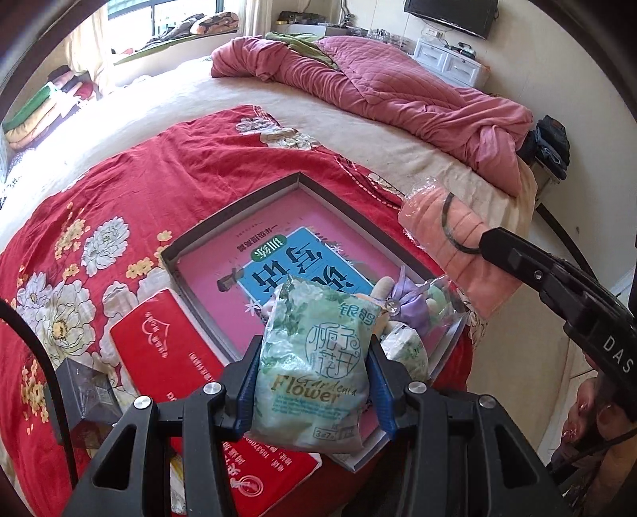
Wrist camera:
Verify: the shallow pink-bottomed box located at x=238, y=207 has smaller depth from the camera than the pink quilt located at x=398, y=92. yes
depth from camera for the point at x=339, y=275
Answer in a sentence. The distance from the camera to the point at x=339, y=275 is 28.9 cm.
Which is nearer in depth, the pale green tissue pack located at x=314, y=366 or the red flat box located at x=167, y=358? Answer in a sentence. Of the pale green tissue pack located at x=314, y=366 and the red flat box located at x=167, y=358, the one in front from the camera's view is the pale green tissue pack.
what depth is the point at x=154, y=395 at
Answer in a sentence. The distance between the lens and the point at x=154, y=395 is 12.6 cm.
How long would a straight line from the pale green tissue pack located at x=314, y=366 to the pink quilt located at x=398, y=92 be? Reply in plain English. Straight-line distance, the pale green tissue pack located at x=314, y=366 to the pink quilt located at x=398, y=92: 74.5 cm.
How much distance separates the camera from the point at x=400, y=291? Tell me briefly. The depth at the point at x=400, y=291 is 22.8 cm.
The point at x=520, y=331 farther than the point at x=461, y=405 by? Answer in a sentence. The point at x=520, y=331 is more remote from the camera than the point at x=461, y=405 by 79.7 cm.
